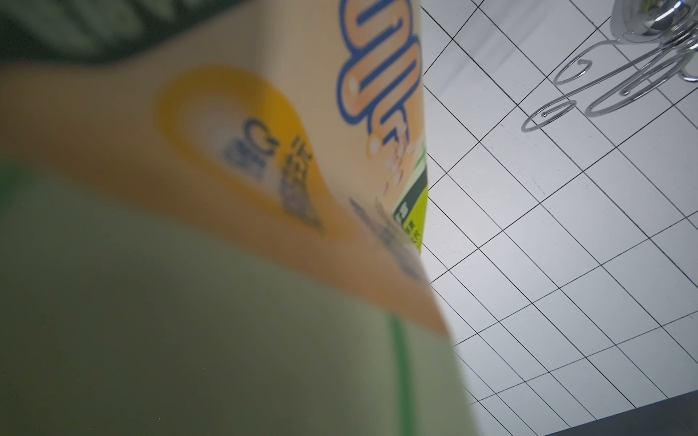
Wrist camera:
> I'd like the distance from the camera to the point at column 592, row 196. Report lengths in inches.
17 inches
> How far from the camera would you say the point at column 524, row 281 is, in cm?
52 centimeters
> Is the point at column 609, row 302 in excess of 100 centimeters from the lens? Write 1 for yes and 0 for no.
0
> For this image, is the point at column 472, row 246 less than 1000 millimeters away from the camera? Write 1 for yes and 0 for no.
1
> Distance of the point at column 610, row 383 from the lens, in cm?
53 centimeters
